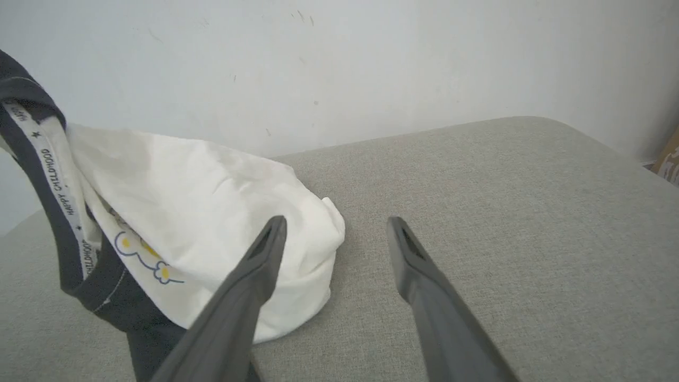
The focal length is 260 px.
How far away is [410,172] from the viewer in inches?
13.87

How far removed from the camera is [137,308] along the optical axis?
0.198 m

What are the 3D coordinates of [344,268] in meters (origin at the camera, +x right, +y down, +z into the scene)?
(0.006, 0.072, 0.244)

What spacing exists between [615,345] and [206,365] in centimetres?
25.9

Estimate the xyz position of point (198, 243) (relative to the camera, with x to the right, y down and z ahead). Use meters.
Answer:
(-0.108, 0.041, 0.202)

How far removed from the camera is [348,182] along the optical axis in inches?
13.91

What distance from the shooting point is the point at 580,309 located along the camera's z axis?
0.189m

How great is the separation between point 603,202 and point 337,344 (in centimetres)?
29.8

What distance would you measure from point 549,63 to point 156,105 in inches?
32.97

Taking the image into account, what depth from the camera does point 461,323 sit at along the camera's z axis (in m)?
0.066

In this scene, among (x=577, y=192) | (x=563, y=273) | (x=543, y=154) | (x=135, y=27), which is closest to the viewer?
(x=563, y=273)

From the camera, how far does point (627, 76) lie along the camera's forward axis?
0.550 metres

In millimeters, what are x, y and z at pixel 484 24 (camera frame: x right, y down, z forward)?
(277, -315, 481)

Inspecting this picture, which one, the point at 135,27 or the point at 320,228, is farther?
the point at 135,27

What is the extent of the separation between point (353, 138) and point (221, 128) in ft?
0.989

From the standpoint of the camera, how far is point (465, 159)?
359 millimetres

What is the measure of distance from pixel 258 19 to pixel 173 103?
10.02 inches

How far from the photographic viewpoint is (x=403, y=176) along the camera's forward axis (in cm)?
34.5

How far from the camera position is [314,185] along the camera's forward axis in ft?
1.181

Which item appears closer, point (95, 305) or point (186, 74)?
point (95, 305)

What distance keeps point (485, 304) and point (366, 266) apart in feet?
0.326

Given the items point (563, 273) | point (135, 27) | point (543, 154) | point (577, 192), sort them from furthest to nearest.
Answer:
point (135, 27)
point (543, 154)
point (577, 192)
point (563, 273)

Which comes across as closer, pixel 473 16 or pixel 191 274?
pixel 191 274
